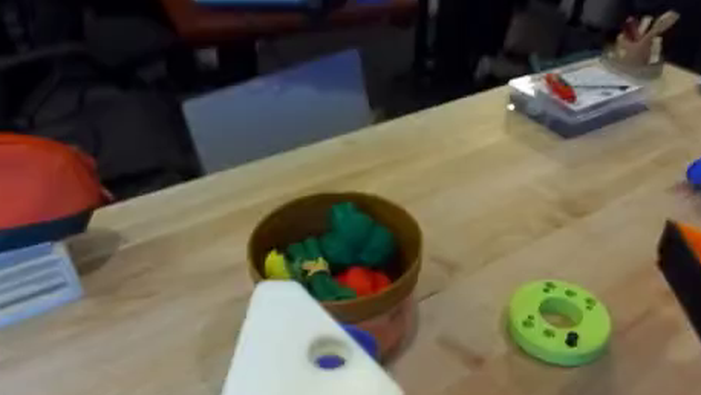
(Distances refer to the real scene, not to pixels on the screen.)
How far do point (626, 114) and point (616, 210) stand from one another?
10.26 inches

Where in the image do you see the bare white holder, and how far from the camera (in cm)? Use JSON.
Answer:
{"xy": [316, 383], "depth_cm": 10.1}

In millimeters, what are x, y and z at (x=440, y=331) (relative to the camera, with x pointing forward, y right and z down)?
(488, 80, 120)

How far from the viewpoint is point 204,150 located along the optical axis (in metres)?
1.602

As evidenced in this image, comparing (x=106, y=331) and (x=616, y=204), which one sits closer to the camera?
(x=106, y=331)

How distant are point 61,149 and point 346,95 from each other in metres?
1.387

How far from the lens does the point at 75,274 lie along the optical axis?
530mm

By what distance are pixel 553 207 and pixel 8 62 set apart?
66.52 inches

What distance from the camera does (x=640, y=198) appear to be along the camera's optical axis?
0.652 meters

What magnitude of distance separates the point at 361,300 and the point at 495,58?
2.475 m

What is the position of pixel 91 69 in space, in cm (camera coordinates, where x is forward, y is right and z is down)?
(213.9, -93.5, -46.1)

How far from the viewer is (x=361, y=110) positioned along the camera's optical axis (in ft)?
6.231

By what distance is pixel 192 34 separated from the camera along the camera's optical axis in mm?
1465

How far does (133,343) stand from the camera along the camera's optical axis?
49.0 centimetres

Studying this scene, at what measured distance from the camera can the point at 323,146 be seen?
76.5cm

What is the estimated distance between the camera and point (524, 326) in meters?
0.467

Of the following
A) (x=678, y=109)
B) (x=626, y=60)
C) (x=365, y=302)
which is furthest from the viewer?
(x=626, y=60)

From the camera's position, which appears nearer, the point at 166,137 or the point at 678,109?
the point at 678,109
